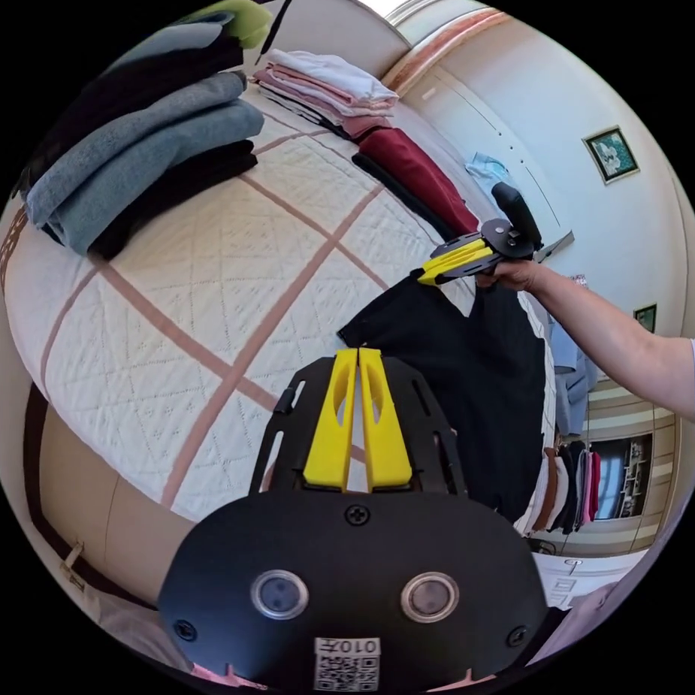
Q1. closer one? the point at (193, 400) / the point at (278, 170)
A1. The point at (193, 400)

Q2. Which is closer to the camera if you compare the point at (388, 226) and the point at (252, 254)?
A2. The point at (252, 254)

Q3. From this vantage point, how far off is the point at (276, 221)?
A3. 23.4 cm

Q4. What's the distance to the point at (312, 535) from the camera position?
A4. 4.1 cm

